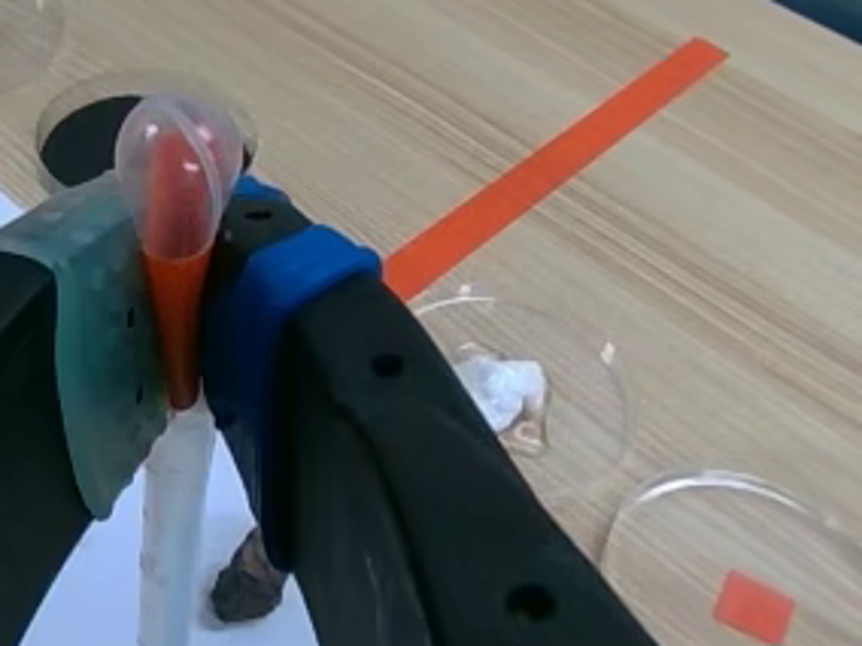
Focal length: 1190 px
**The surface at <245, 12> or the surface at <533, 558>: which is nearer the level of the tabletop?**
The surface at <245, 12>.

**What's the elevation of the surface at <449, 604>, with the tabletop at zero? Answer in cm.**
27.0 cm.

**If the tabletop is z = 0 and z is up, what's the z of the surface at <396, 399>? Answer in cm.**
26.4 cm.

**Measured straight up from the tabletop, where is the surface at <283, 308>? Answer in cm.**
25.9 cm.

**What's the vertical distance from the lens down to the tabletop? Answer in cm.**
33.0 cm.

